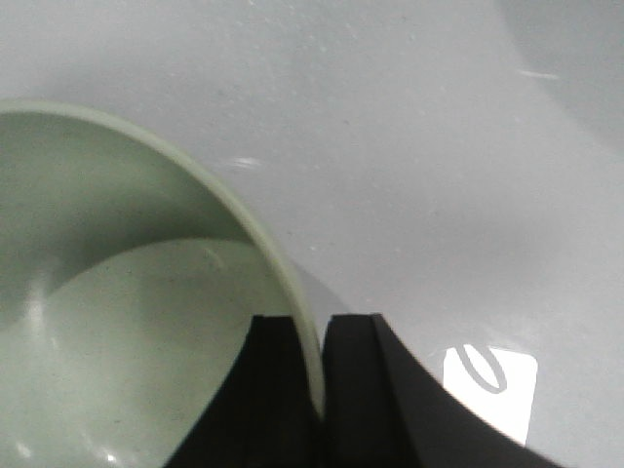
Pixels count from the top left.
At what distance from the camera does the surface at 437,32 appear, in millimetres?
Approximately 171 millimetres.

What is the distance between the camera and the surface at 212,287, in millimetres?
Approximately 161 millimetres.

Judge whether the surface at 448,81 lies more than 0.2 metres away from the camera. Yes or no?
No.

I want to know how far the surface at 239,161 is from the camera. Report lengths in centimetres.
Approximately 18.4 centimetres.

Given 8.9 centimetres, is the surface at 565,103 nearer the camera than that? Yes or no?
No.

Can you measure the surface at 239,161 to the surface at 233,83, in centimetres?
Approximately 2.9 centimetres.

